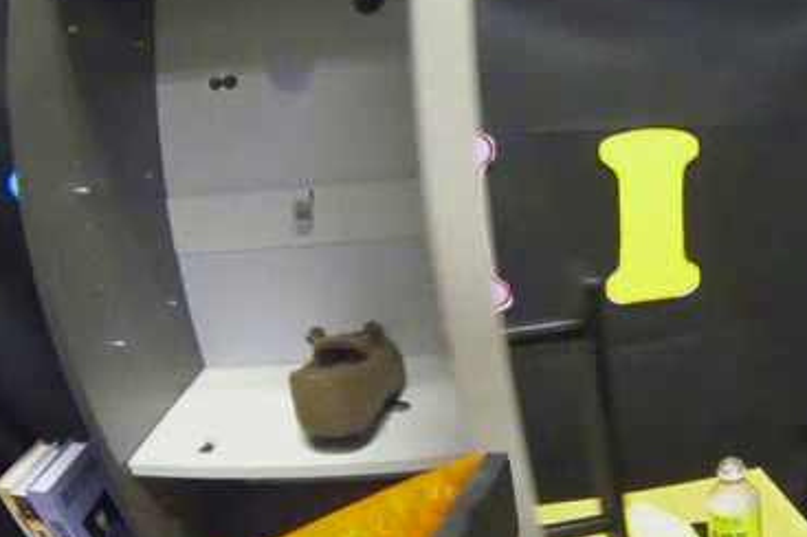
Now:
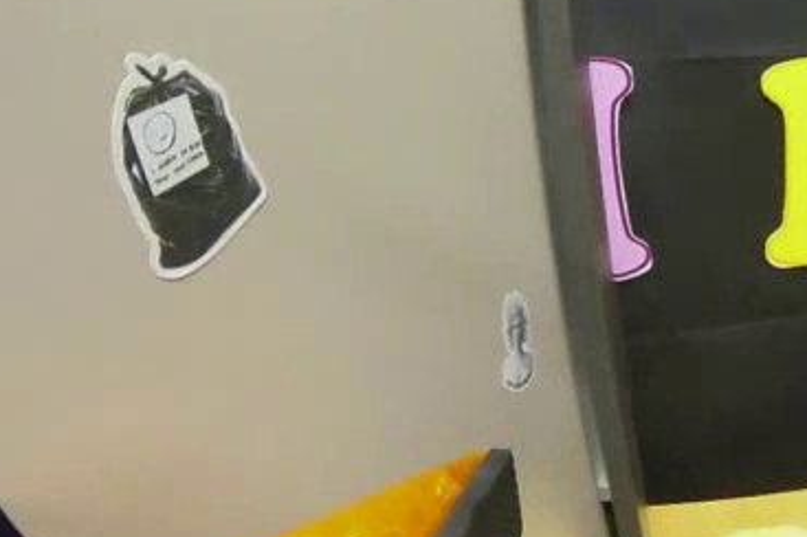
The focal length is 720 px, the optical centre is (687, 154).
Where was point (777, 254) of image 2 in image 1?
[616, 293]
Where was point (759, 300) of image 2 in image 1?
[602, 332]
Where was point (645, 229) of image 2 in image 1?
[505, 274]
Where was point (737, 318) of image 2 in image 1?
[583, 347]
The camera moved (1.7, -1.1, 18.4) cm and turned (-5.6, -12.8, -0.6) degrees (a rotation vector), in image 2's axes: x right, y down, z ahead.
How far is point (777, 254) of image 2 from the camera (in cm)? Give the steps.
Same point in image 1: (616, 293)
Lens distortion: too large to triangulate
Depth ≈ 92.4 cm
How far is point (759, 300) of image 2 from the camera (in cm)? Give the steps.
Same point in image 1: (602, 332)
Lens distortion: too large to triangulate
Depth ≈ 93.1 cm
